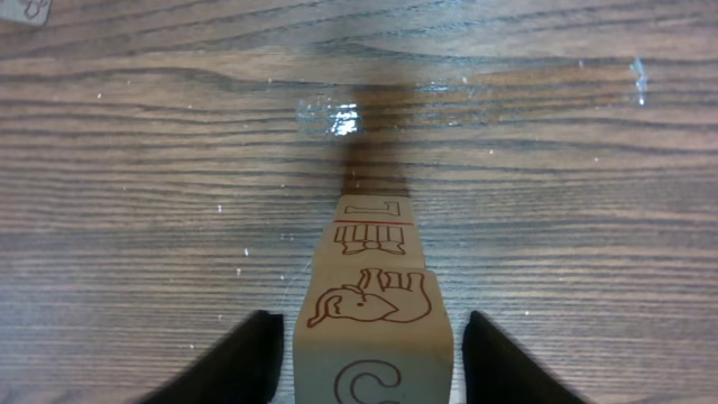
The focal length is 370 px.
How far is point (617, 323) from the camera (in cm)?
16.3
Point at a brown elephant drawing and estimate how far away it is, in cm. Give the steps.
Location: (387, 297)
Endpoints: (319, 298), (425, 293)
Apparent size = √((425 - 319)² + (298 - 293)²) = 106 px
Actual size ≈ 2.4 cm
Depth = focal length × actual size / apparent size = 370 × 2.4 / 106 = 8.4 cm
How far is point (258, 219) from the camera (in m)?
0.16
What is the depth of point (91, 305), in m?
0.18
